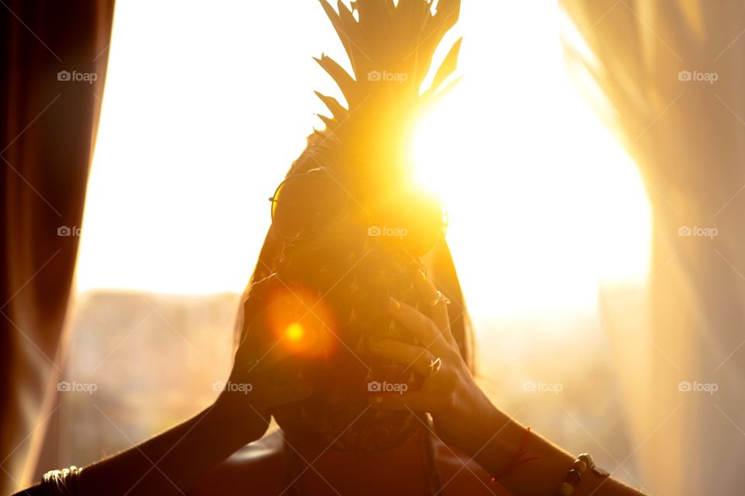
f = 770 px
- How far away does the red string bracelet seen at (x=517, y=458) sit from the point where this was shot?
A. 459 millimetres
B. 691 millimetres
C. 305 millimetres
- B
